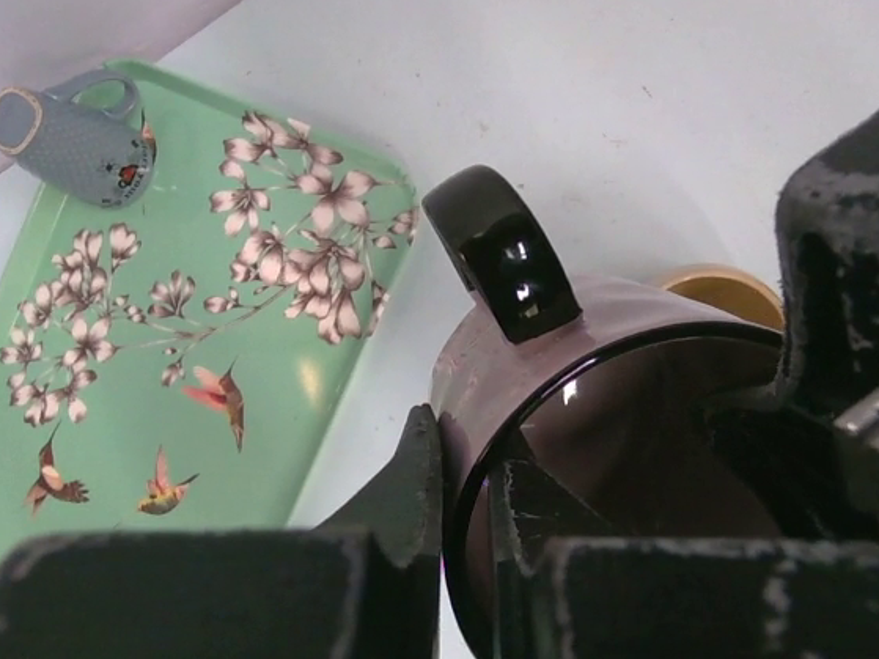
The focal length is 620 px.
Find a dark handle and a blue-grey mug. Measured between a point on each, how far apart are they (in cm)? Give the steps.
Dark handle: pixel (499, 249), depth ≈ 10.5 cm
Blue-grey mug: pixel (84, 150), depth ≈ 42.4 cm
Difference across the image ≈ 30.6 cm
Depth difference = 42.4 − 10.5 = 31.9 cm
Total distance = √(difference across the image² + depth difference²) = √(30.6² + 31.9²) = 44.2 cm
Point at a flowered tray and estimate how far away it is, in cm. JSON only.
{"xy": [170, 340], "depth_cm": 46.9}
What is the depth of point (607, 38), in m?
0.42
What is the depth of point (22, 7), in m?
0.41
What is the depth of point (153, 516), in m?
0.46
